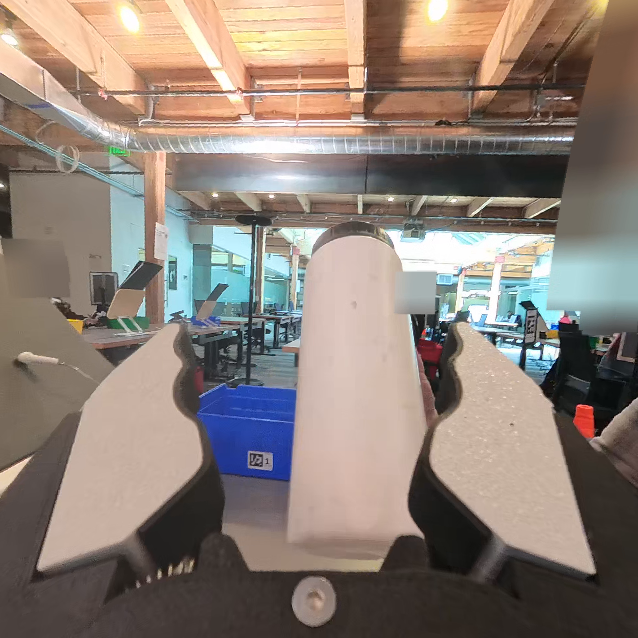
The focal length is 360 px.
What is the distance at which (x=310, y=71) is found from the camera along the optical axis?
159.72 inches

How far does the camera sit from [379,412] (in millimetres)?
162

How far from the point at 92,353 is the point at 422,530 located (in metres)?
0.418

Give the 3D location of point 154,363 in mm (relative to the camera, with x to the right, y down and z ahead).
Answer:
(-46, 14, 100)

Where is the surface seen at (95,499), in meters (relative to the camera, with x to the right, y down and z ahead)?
(-0.041, 0.034, 0.062)

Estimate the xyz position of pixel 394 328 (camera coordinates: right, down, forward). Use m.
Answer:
(0.040, 0.007, 0.190)

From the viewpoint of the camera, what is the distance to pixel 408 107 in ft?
13.657

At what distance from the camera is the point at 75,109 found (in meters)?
3.657

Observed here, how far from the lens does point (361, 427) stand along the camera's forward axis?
157 millimetres

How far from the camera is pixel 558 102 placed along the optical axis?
3880 mm

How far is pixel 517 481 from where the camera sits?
67 mm

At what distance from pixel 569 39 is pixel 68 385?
4520 mm

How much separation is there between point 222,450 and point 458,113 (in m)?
4.649

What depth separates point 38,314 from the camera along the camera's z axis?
36.6 cm

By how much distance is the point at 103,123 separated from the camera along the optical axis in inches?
157.16

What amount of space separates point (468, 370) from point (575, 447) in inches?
1.18

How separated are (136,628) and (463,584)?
0.044 metres

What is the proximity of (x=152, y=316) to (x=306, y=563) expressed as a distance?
471.8cm
